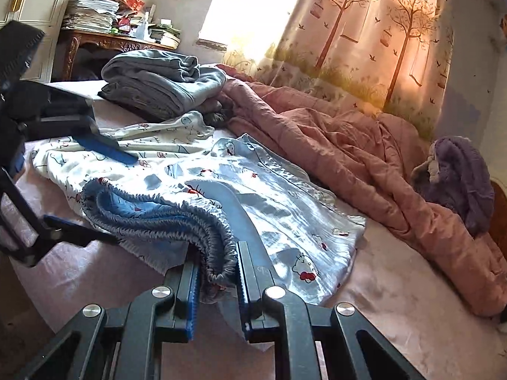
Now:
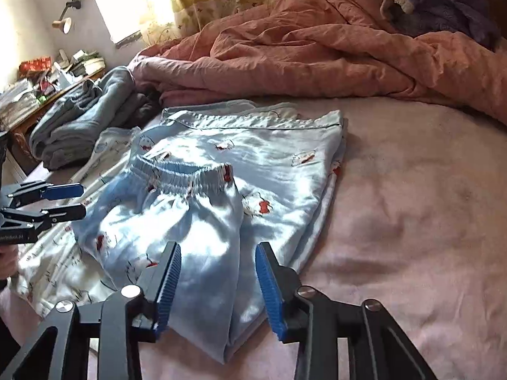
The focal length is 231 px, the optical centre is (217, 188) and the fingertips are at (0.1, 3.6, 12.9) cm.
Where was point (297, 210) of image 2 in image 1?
[336, 262]
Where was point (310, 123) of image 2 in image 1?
[345, 215]
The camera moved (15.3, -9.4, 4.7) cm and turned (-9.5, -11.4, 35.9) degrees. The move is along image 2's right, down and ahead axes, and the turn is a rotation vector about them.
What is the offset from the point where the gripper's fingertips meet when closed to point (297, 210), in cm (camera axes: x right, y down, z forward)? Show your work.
Same point in image 1: (336, 262)
Lens distortion: too large to triangulate
Depth by eye ≈ 18.0 cm
Right of the camera ≈ 6.6 cm
Down from the camera ≈ 1.8 cm
From the fingertips = (right, down, depth) − fingertips = (6.6, 1.8, 18.0) − (0.1, 3.6, 12.9) = (6.5, -1.8, 5.1) cm
Between the fingers? no
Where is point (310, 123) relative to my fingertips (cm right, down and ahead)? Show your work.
Same point in image 1: (345, 215)
Lens distortion: too large to triangulate
Depth by eye ≈ 28.3 cm
Right of the camera ≈ 12.5 cm
Down from the camera ≈ -8.7 cm
From the fingertips = (right, down, depth) − fingertips = (12.5, -8.7, 28.3) − (0.1, 3.6, 12.9) = (12.4, -12.3, 15.4) cm
Between the fingers? no
